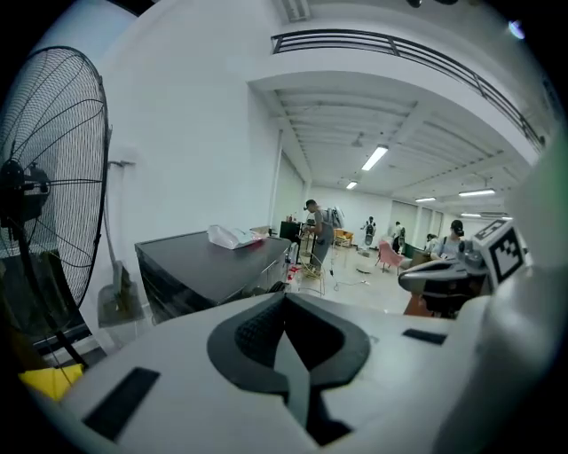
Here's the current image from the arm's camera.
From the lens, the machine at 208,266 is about 36.5 centimeters away.
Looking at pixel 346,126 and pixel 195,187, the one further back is pixel 346,126.
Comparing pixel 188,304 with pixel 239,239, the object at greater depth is pixel 239,239.
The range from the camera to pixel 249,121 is 129.7 centimeters.
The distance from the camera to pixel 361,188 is 472.5 centimeters.
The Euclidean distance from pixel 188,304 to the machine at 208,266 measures 12.5 centimeters.
